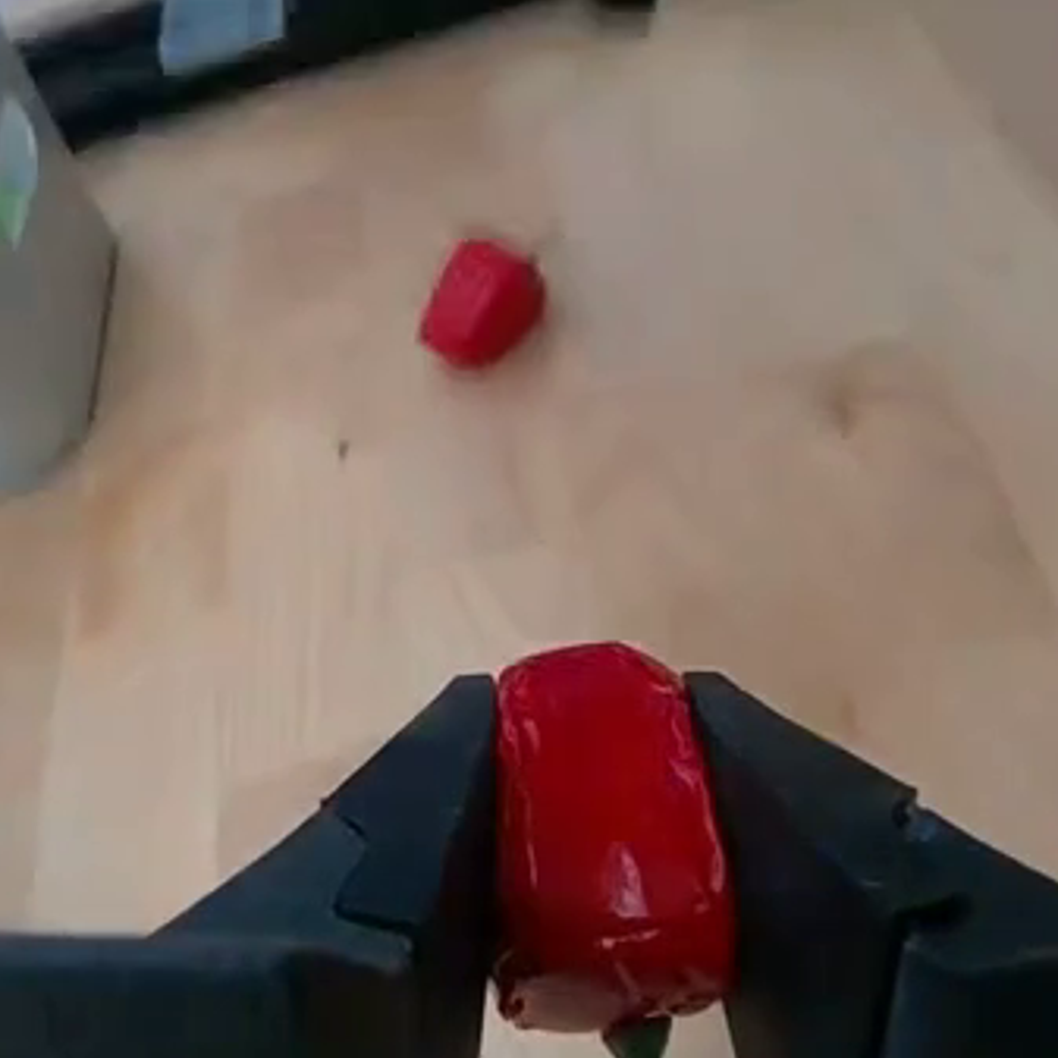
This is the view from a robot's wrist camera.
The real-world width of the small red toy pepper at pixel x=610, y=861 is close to 2 centimetres.
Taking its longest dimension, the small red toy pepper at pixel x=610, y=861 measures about 4 centimetres.
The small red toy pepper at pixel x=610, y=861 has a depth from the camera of 8 centimetres.
